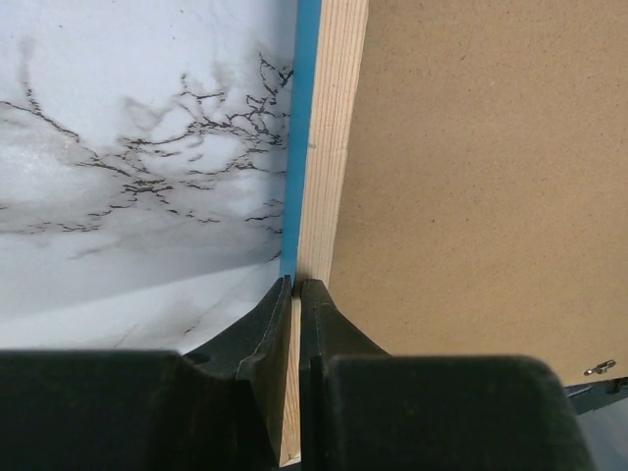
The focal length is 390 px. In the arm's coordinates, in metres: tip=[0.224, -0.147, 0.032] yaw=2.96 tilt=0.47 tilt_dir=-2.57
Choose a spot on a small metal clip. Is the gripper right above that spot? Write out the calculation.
Small metal clip: at (602, 367)
Going straight down, the gripper lands at: (287, 264)
Offset right in the image ≈ 0.216 m
Offset up in the image ≈ -0.122 m
Image right, in the arm's axes = (cos(yaw), sin(yaw)) = (cos(2.96), sin(2.96)) = (-0.984, 0.181)
Image up, in the arm's axes = (-sin(yaw), cos(yaw)) = (-0.181, -0.984)
Move = offset right × image right + offset up × image up = 0.216 × (-0.984, 0.181) + (-0.122) × (-0.181, -0.984) = (-0.190, 0.159) m
Target = tip + move = (0.224, -0.147) + (-0.190, 0.159) = (0.034, 0.012) m
Length of the move = √((-0.190)² + 0.159²) = 0.248 m
Lined up (within 0.02 m)? 0.248 ≥ 0.02, so no
